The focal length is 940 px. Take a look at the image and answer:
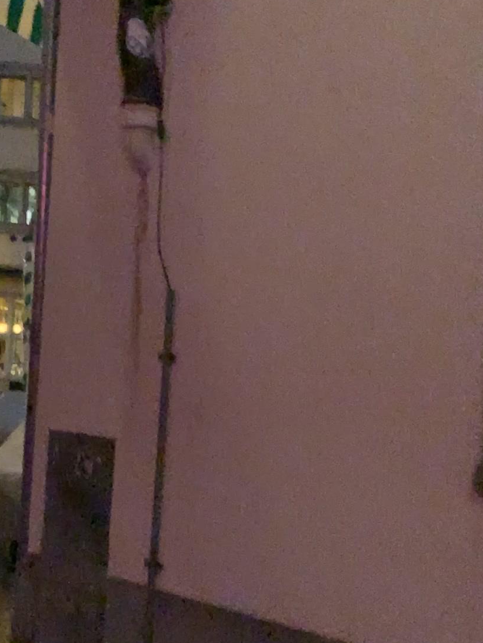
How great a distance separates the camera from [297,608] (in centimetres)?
237

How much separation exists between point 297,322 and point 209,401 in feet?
1.18

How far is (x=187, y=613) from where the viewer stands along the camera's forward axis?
8.45 feet

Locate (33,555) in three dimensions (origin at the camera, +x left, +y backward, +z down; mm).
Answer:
(660, -2967, 745)

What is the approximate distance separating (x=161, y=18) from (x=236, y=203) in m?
0.65

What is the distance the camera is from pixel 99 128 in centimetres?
287

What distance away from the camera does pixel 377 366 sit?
2285 mm

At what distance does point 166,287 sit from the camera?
2710mm

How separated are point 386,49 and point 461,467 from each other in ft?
3.38

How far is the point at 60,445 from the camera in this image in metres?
2.94

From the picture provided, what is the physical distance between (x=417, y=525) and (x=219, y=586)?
62 cm

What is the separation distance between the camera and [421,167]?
7.34 ft

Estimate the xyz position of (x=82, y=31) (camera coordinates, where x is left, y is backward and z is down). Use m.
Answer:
(0.50, -2.91, -0.91)

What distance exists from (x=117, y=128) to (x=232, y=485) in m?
1.12

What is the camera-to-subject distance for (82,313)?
2910 mm

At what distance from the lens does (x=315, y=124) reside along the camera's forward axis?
2425 millimetres

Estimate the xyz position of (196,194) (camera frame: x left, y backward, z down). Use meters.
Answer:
(0.13, -2.65, -0.36)
